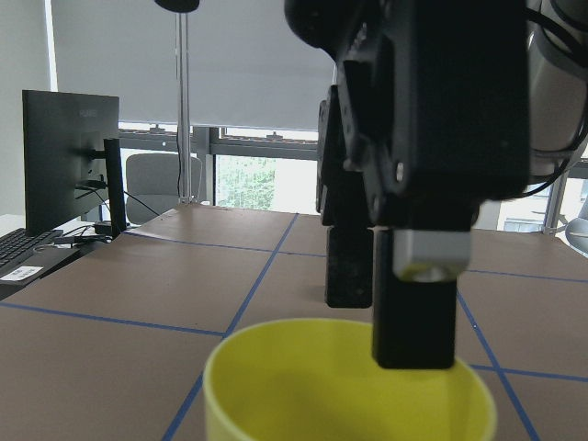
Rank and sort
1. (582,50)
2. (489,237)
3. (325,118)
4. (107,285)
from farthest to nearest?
(489,237) → (107,285) → (582,50) → (325,118)

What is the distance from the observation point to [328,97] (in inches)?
7.75

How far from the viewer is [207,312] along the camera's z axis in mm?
715

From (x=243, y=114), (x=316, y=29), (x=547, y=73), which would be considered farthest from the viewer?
(x=243, y=114)

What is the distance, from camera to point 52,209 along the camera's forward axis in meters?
1.00

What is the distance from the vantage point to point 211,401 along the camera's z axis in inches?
4.13

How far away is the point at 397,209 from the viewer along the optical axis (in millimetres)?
111

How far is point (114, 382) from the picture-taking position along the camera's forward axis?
531mm

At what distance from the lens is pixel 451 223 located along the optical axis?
0.10 meters

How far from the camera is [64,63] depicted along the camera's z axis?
248.8 centimetres

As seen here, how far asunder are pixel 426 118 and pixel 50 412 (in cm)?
53.8

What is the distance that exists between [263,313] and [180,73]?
92.1 centimetres

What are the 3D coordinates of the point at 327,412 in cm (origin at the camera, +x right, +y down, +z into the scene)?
(1.1, 6.4, 14.3)

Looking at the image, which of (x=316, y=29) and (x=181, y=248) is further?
(x=181, y=248)

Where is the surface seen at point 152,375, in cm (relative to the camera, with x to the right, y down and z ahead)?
(-18.2, 19.7, 54.9)

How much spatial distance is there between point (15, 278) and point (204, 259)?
1.282ft

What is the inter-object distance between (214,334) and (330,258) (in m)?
0.49

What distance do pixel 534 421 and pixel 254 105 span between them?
2.29 meters

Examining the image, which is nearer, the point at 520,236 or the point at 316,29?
the point at 316,29

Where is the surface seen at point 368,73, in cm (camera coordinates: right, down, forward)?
(2.4, -4.7, 13.6)

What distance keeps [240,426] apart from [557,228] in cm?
146.9

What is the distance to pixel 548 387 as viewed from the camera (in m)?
0.57

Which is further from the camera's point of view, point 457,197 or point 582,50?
point 582,50
